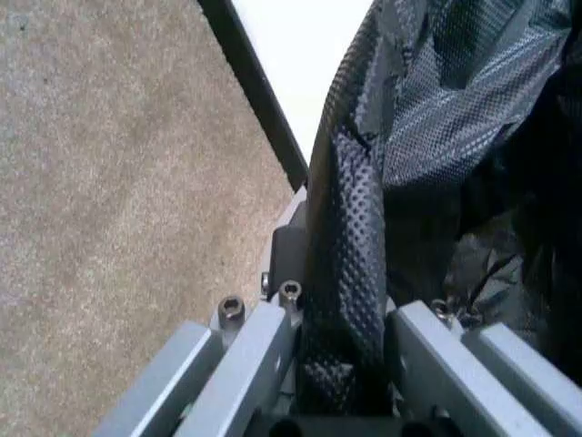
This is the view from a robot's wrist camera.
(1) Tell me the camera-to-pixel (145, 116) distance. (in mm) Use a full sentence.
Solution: Looking through the camera, pixel (145, 116) is about 363 mm away.
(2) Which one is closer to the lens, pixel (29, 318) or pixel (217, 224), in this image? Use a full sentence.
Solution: Checking pixel (29, 318) against pixel (217, 224), the one with less depth is pixel (29, 318).
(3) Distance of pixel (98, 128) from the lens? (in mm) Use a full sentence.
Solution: In this image, the depth of pixel (98, 128) is roughly 322 mm.
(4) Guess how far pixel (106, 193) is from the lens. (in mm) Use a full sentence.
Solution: Relative to the camera, pixel (106, 193) sits at a depth of 329 mm.
